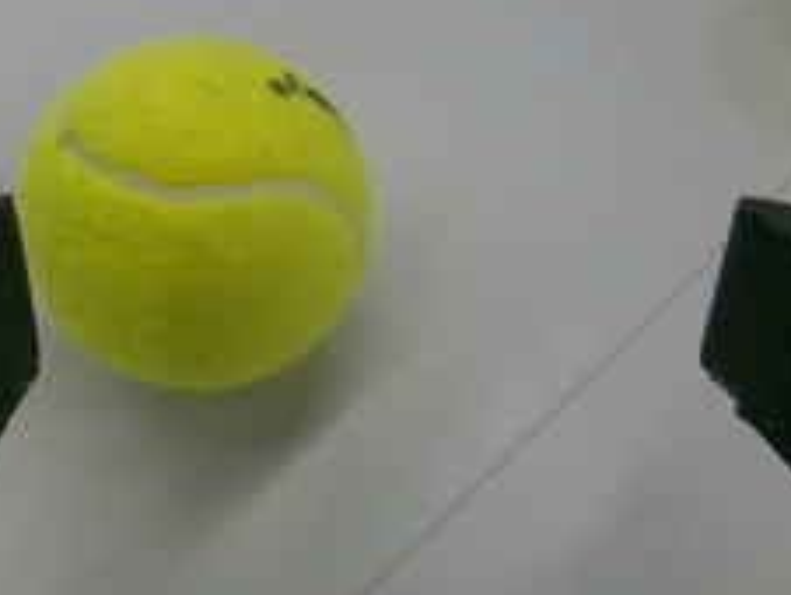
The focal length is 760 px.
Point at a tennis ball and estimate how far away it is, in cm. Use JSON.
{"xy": [190, 197], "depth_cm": 11.5}
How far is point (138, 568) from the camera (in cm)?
14.8
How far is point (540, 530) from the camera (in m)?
0.157
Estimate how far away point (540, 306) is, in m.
0.181
